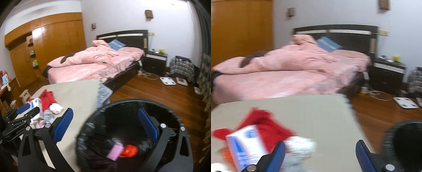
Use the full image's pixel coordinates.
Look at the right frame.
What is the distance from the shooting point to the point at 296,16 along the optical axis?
109.89 inches

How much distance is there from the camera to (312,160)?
241 mm

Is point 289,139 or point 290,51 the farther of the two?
point 290,51

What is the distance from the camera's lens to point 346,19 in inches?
84.86

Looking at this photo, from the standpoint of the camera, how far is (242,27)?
8.483ft

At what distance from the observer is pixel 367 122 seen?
113.4 cm

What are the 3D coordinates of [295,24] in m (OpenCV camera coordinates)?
(-0.524, -1.524, 2.897)

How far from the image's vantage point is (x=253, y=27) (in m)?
2.858

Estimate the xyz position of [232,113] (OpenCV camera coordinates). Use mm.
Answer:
(-333, 91, 423)

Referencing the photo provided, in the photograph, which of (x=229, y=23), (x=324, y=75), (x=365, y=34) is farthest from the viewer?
(x=229, y=23)

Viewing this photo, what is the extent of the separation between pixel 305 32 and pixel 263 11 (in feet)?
4.914

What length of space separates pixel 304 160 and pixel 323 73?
877mm

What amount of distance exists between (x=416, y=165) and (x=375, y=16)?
225.0 cm

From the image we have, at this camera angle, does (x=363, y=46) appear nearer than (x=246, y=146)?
No

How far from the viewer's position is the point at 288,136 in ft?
0.887

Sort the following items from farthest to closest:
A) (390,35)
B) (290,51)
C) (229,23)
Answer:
(229,23) > (390,35) > (290,51)

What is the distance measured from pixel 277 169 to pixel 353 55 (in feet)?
6.571

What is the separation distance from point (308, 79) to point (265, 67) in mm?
493

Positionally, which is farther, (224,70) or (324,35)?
(324,35)

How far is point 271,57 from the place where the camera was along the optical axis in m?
1.168

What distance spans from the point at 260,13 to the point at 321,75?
3.079m

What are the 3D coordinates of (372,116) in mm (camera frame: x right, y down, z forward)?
(592, 302, 1234)

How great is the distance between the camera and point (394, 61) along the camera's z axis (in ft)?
5.808
